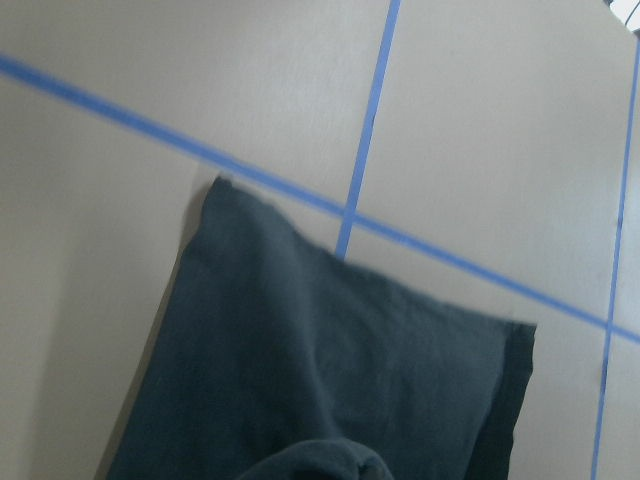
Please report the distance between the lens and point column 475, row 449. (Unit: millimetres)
Depth: 406 mm.

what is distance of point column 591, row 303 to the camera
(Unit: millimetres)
About 535 mm from the camera.

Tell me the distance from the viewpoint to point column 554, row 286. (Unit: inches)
Looks like 19.7 in.

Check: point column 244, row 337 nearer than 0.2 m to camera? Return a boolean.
false

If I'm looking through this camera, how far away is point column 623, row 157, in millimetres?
Estimated at 595 mm.

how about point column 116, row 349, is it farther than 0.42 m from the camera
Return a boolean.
false

